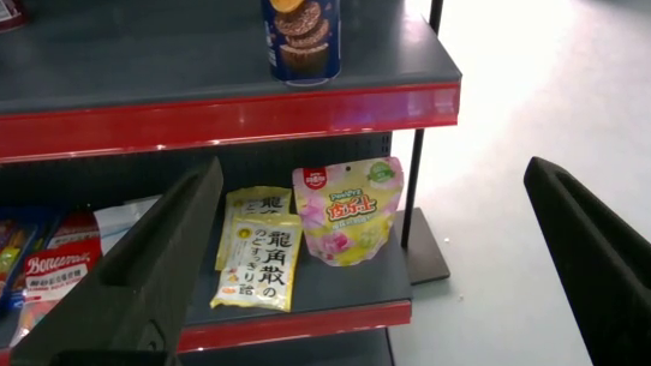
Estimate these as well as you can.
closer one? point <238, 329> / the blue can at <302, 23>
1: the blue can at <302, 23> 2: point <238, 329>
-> 1
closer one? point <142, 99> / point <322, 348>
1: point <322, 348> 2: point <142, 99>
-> 2
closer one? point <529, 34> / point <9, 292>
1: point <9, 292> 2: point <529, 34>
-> 1
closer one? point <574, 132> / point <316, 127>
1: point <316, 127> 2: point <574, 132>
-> 1
